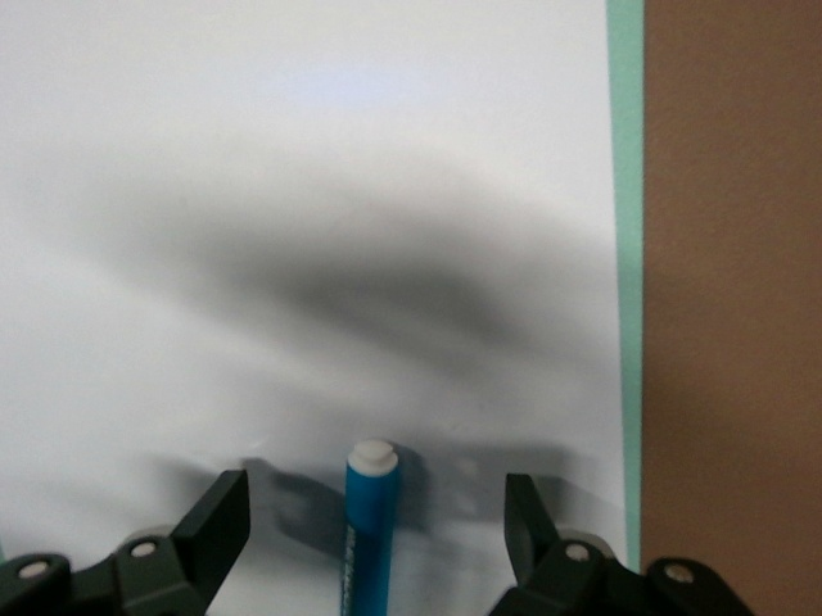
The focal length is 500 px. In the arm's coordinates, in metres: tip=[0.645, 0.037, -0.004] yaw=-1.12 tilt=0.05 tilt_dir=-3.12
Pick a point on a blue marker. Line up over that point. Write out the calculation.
Blue marker: at (371, 526)
Where the gripper would land: (381, 491)
Offset right in the picture: about -0.002 m
Offset up in the picture: about -0.005 m
Picture right, in the arm's axes = (cos(yaw), sin(yaw)) = (cos(-1.12), sin(-1.12)) = (0.436, -0.900)
Picture up, in the arm's axes = (-sin(yaw), cos(yaw)) = (0.900, 0.436)
Move = offset right * picture right + offset up * picture up = -0.002 * (0.436, -0.900) + (-0.005) * (0.900, 0.436) = (-0.005, 0.000) m
Target = tip + move = (0.645, 0.037) + (-0.005, 0.000) = (0.640, 0.037) m
Length of the move = sqrt((-0.005)^2 + 0.000^2) = 0.005 m
Lined up to begin with (within 0.02 m)? 0.005 < 0.02, so yes
